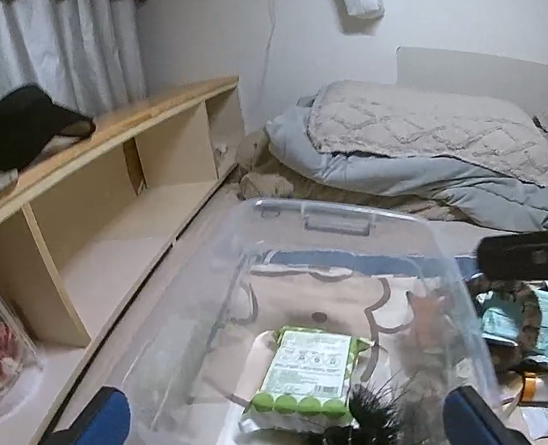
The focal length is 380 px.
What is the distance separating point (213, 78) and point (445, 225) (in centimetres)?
96.1

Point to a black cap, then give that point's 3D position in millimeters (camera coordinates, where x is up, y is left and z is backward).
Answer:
(24, 128), at (151, 356, -444)

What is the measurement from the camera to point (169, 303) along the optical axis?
0.300 m

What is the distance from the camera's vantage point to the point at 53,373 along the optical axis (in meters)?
0.469

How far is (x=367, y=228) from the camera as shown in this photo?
491 mm

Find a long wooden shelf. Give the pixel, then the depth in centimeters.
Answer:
(91,152), 55.5 centimeters

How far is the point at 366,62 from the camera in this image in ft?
3.946

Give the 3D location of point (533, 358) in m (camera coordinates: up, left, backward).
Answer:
(-0.164, -0.342, -0.382)

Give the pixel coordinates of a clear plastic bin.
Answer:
(165, 354)

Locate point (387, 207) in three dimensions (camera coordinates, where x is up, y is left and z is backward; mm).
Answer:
(44, -286, -920)

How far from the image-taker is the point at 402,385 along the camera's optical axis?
17.55 inches

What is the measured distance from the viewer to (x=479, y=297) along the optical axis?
0.484 m

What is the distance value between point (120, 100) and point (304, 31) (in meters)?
0.651

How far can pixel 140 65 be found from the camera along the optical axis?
1.208 metres

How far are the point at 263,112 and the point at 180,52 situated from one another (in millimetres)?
395

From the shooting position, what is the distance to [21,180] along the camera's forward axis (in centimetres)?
40.7

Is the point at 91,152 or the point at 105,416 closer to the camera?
the point at 105,416

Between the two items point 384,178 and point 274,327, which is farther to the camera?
point 384,178

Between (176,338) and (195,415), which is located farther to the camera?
(195,415)

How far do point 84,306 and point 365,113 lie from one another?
31.48 inches
